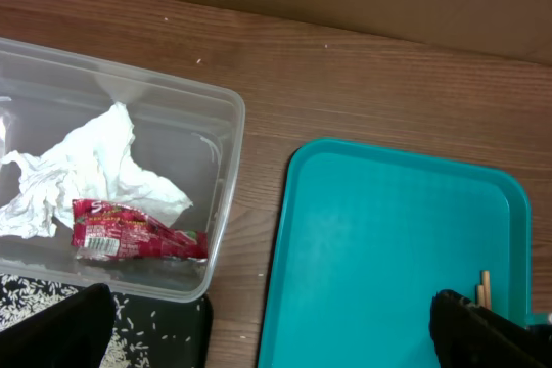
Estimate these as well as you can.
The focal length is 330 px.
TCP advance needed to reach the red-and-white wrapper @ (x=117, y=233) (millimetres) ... 202
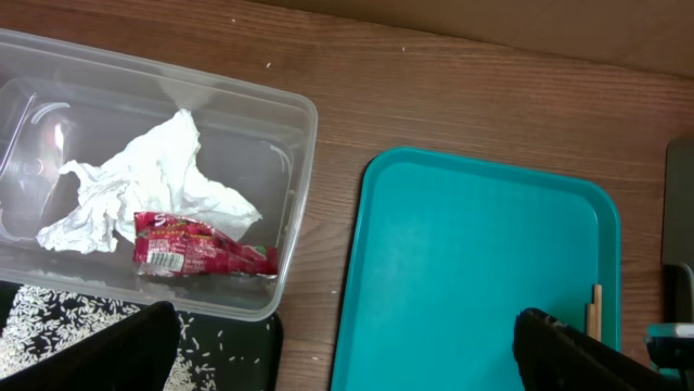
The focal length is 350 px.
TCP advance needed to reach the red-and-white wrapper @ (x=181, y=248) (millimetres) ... 202
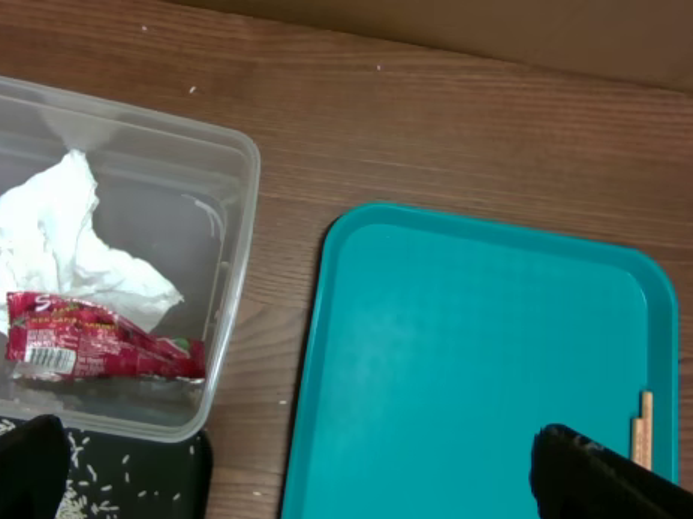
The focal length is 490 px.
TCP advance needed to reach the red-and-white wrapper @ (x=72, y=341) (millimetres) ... 202
